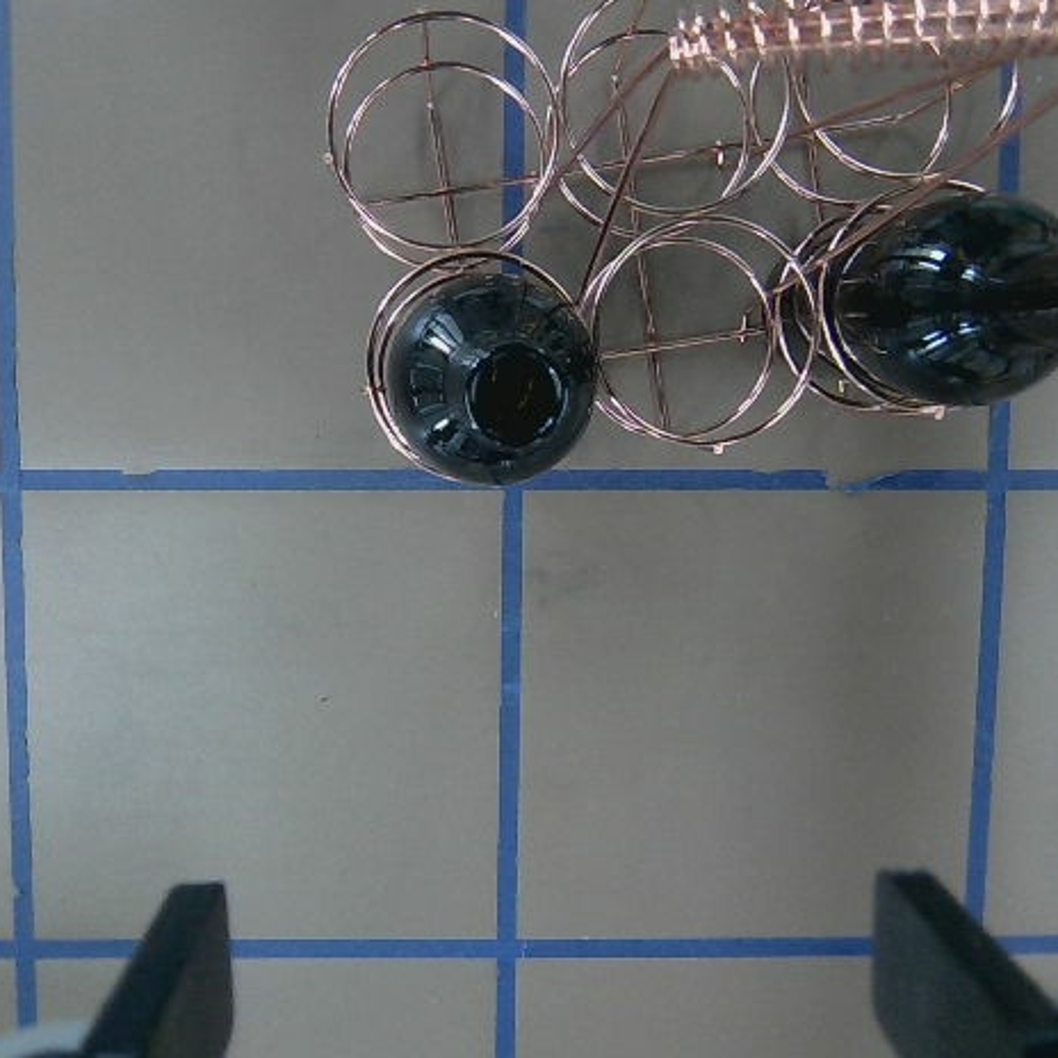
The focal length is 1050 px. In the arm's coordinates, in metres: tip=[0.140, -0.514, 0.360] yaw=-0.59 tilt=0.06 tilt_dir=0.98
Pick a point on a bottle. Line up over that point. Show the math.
Bottle: pixel (958, 304)
Going straight down, the gripper lands at: (493, 605)
Error right in the picture ≈ 0.145 m
Error up in the picture ≈ 0.115 m
Picture right, in the arm's axes = (cos(yaw), sin(yaw)) = (cos(-0.59), sin(-0.59)) = (0.831, -0.556)
Picture up, in the arm's axes = (-sin(yaw), cos(yaw)) = (0.556, 0.831)
Move = error right × picture right + error up × picture up = 0.145 × (0.831, -0.556) + 0.115 × (0.556, 0.831) = (0.184, 0.015) m
Target = tip + move = (0.140, -0.514) + (0.184, 0.015) = (0.324, -0.499) m
Distance to move = √(0.184² + 0.015²) = 0.185 m
Lined up before moving (within 0.02 m)? 0.185 ≥ 0.02, so no
